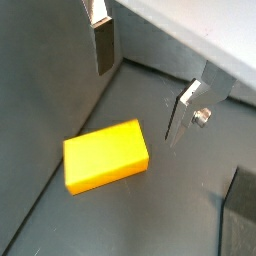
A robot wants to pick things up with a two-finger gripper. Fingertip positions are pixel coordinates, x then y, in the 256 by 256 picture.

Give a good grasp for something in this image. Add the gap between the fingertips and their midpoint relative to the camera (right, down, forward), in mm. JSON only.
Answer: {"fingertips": [[86, 133], [114, 199]], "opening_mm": 86, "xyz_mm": [-34, 34, 211]}

